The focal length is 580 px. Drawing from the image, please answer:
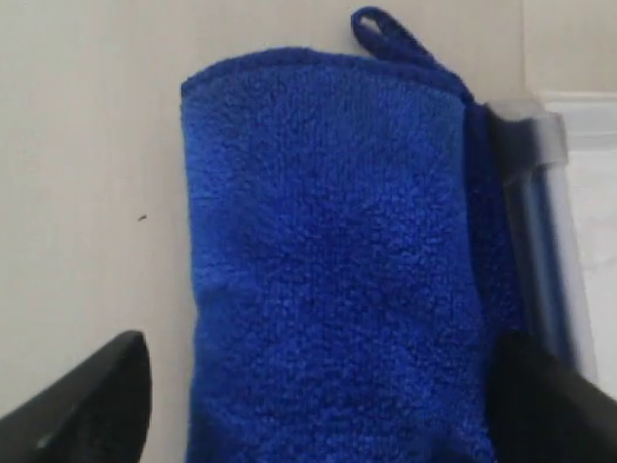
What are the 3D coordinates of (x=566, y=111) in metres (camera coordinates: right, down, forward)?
(0.071, -0.033, 0.157)

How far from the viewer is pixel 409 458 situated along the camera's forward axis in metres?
0.108

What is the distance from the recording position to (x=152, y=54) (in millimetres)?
158

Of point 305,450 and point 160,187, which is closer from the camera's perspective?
point 305,450

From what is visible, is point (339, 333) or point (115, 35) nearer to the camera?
point (339, 333)

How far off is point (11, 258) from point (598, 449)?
0.442 ft

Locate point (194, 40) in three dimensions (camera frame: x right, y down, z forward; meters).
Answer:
(-0.031, -0.052, 0.159)

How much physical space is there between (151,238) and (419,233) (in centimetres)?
7.1

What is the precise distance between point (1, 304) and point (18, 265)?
10mm

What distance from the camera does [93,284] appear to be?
0.486ft

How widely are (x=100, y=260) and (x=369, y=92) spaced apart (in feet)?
0.261

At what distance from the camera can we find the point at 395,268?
114mm

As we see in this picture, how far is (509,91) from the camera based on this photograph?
0.527 feet

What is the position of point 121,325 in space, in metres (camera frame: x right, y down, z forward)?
(-0.046, 0.023, 0.147)

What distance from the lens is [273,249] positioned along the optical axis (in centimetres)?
11.4

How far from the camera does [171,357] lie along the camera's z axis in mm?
146

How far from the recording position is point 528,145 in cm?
13.0

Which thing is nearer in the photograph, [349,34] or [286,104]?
[286,104]

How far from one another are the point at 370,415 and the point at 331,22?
107 millimetres

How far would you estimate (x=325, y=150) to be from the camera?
0.117 m
